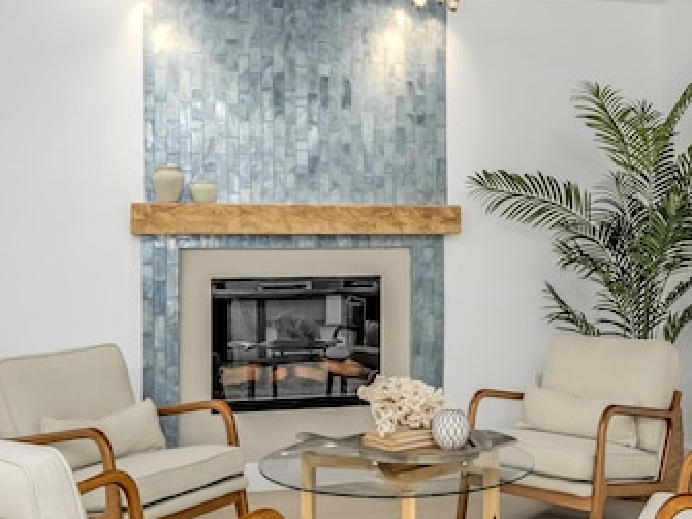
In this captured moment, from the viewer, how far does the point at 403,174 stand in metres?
5.49

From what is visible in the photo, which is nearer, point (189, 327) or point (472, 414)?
point (472, 414)

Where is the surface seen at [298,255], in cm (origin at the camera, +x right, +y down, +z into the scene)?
(-25, -2, 537)

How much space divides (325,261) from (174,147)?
3.27 ft

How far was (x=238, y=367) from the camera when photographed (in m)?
5.32

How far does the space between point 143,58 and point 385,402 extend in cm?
250

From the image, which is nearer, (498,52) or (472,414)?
(472,414)

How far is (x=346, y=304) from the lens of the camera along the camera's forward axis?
543 centimetres

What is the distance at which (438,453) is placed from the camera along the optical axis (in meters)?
3.54

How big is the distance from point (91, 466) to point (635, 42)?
3852mm

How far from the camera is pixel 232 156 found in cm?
531

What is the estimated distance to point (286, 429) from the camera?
17.6 ft

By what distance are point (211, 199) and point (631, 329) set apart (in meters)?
2.31

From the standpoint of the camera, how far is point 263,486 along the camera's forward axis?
5.30 m

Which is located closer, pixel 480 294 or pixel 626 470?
pixel 626 470

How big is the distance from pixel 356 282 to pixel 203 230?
34.7 inches

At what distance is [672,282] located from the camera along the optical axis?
5591 millimetres

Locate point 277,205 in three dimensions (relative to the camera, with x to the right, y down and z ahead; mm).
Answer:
(-355, -285, 5233)

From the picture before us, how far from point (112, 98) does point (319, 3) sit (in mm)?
1212

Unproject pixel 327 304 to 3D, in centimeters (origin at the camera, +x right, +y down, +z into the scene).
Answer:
(-10, 25, 541)

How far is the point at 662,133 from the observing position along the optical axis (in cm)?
472
